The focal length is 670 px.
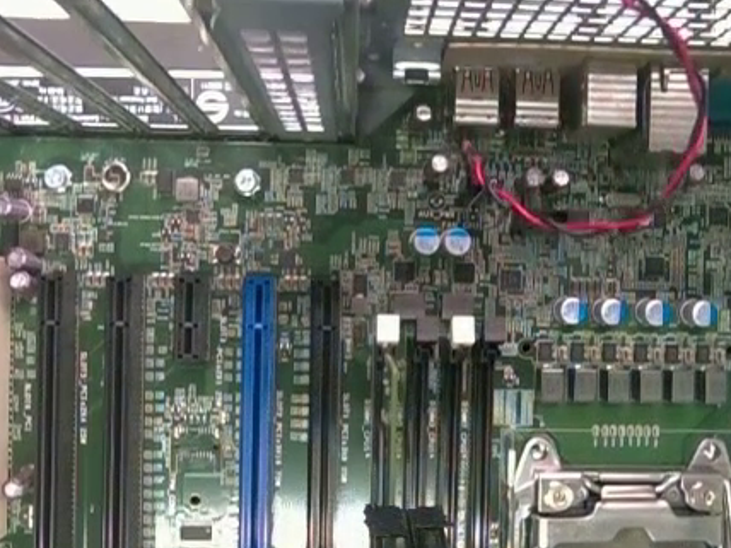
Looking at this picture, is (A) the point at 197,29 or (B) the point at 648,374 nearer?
(A) the point at 197,29

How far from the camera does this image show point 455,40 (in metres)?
0.177

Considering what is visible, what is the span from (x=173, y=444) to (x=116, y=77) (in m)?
0.113

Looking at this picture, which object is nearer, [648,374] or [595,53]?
[595,53]

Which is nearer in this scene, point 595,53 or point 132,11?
point 132,11

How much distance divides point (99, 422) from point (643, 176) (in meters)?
0.189

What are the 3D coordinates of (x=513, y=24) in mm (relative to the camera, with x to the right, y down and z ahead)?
(37, -62, 166)

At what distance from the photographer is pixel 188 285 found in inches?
7.98

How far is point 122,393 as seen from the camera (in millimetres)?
208

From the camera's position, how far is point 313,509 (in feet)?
0.686

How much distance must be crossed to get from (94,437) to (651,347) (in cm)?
17.8

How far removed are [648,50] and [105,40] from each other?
13.6cm

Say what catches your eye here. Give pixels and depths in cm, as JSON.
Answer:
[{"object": "motherboard", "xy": [340, 373], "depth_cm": 21.0}]

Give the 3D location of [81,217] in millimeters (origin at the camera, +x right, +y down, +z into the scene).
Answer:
(-89, -18, 210)

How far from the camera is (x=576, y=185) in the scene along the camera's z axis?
214 millimetres

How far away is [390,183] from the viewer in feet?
0.696

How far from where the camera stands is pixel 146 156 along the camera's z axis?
21.1 centimetres

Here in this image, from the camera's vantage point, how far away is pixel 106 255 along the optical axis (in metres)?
0.210
